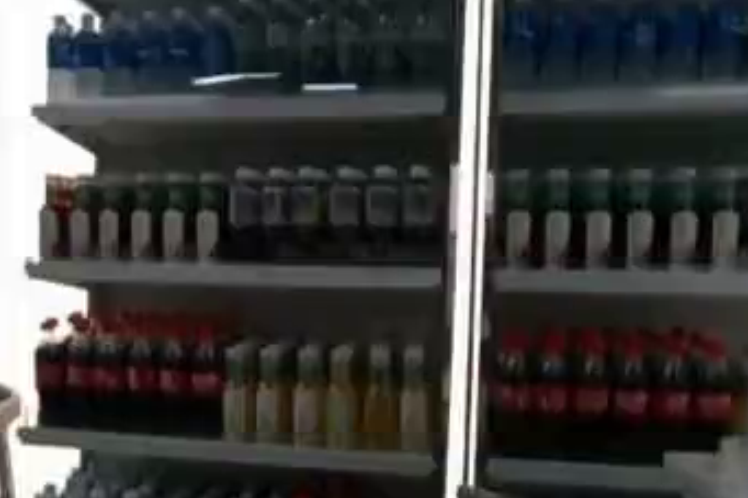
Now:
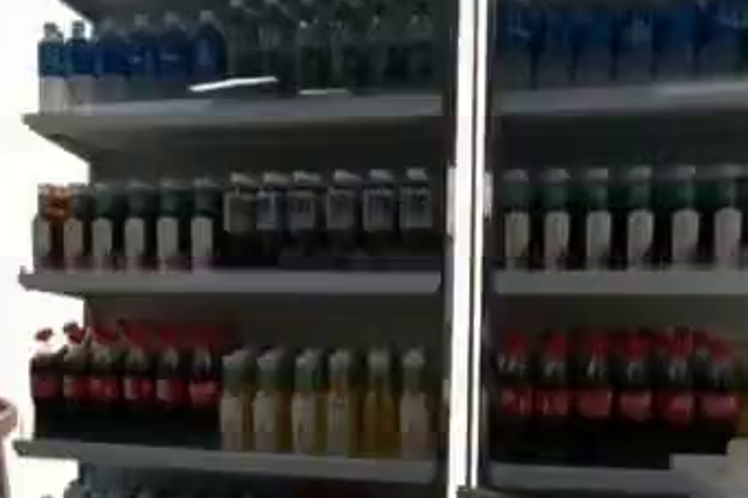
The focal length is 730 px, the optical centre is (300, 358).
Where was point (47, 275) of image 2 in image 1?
[53, 265]
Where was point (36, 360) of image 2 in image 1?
[41, 350]
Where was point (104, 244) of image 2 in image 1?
[110, 236]
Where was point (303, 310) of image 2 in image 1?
[306, 304]
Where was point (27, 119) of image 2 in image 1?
[35, 111]
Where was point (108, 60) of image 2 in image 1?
[116, 53]
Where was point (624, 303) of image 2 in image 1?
[622, 303]
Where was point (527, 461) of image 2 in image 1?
[525, 456]
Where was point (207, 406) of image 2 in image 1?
[210, 398]
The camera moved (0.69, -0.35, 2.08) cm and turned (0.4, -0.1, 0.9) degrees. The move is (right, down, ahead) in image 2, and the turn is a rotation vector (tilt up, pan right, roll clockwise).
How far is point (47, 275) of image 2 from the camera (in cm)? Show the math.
In image 1: (53, 265)
Lens distortion: small
Without the rotation = (53, 265) rotated by (-0.4, 0.1, -0.9) degrees = (53, 274)
Parallax in x = 53 - 47 = 6 px, too small to triangulate
Estimated depth ≈ 153.6 cm
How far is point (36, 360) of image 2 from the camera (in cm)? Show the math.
In image 1: (41, 350)
Lens distortion: small
Without the rotation = (41, 350) rotated by (-0.4, 0.1, -0.9) degrees = (42, 359)
Parallax in x = 42 - 36 = 6 px, too small to triangulate
Estimated depth ≈ 154.8 cm
